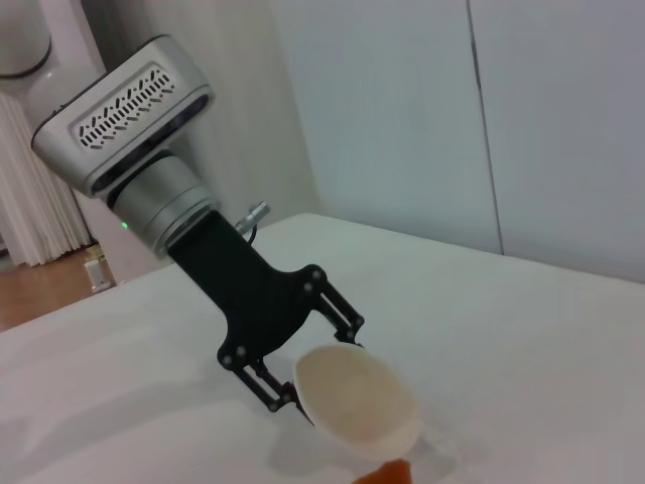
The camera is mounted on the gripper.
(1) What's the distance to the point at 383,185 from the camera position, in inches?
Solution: 32.6 inches
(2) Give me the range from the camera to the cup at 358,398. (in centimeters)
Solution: 37.3 centimeters
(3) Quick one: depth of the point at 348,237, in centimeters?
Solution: 84.6 centimeters
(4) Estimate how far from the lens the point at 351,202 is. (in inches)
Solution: 35.8 inches
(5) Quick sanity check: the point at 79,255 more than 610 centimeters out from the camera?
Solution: no
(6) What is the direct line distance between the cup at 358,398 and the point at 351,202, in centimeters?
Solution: 55.8 centimeters
